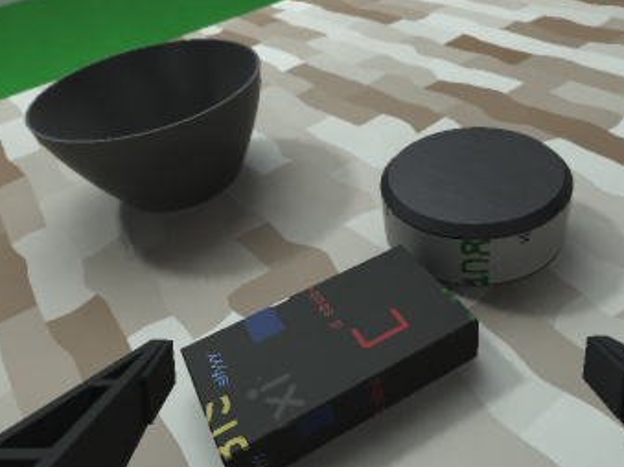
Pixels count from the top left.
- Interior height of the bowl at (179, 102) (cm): 5.9
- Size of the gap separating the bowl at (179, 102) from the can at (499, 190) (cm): 8.2
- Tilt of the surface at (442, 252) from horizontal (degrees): 90
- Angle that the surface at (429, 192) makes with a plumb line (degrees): 90
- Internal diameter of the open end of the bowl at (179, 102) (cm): 12.4
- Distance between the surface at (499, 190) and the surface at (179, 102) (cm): 23.1
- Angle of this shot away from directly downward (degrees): 51
